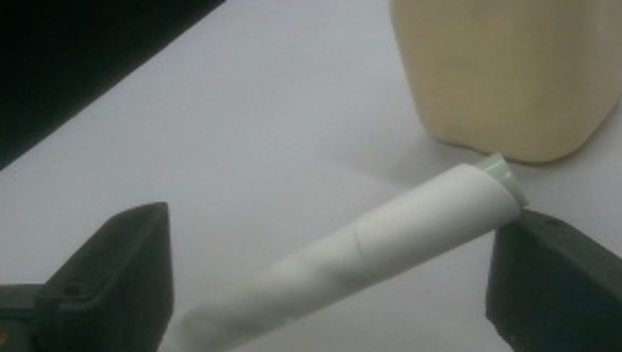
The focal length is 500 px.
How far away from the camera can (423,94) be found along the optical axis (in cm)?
24.8

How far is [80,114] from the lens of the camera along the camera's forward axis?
484 millimetres

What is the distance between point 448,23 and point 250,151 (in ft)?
0.54

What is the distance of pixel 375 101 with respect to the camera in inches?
12.71

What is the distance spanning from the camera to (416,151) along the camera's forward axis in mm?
274

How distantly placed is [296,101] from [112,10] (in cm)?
77.8

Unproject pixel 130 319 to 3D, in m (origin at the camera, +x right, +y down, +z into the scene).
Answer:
(-0.029, 0.023, 0.075)

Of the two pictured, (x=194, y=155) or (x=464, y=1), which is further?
(x=194, y=155)

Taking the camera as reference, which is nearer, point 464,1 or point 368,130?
point 464,1

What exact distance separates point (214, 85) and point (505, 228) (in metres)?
0.36

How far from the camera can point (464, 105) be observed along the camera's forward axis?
0.766 ft

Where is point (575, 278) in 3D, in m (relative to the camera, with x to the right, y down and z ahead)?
(0.041, 0.016, 0.077)

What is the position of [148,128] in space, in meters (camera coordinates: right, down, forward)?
(-0.136, -0.040, 0.410)

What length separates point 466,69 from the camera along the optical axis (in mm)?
216

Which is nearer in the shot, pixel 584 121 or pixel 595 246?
pixel 595 246

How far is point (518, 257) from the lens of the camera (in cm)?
9.1

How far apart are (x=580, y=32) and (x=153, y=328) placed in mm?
184

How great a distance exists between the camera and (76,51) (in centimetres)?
90.2

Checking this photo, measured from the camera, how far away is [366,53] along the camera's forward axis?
0.37 metres

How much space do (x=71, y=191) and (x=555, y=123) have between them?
332 millimetres

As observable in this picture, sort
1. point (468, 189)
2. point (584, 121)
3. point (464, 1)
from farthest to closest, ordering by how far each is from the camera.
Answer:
point (584, 121) > point (464, 1) > point (468, 189)

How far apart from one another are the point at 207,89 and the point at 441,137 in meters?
0.23

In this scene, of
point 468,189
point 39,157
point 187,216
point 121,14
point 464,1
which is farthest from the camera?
point 121,14
